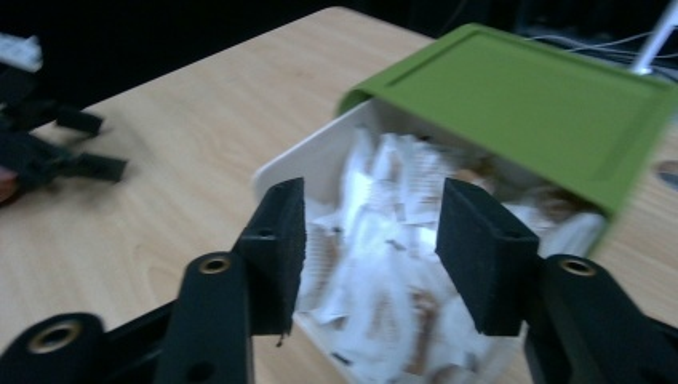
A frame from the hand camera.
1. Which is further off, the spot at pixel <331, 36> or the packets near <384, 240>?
the spot at pixel <331, 36>
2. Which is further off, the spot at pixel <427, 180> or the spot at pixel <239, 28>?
the spot at pixel <239, 28>
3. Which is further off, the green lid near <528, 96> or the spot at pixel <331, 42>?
the spot at pixel <331, 42>
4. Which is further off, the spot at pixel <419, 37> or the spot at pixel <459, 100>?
the spot at pixel <419, 37>
